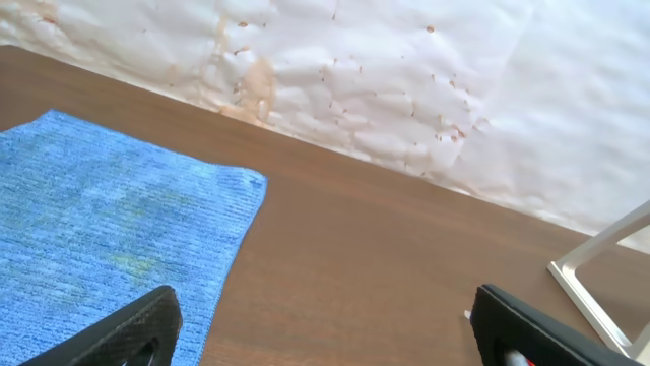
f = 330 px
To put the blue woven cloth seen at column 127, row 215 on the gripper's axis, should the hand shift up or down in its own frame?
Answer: Down
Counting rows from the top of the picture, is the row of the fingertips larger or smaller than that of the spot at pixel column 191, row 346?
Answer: Smaller
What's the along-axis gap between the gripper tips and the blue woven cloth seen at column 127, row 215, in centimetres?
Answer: 19.1 centimetres
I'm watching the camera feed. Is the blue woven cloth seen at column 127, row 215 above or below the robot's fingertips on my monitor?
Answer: Above
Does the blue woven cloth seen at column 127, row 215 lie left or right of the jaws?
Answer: Left
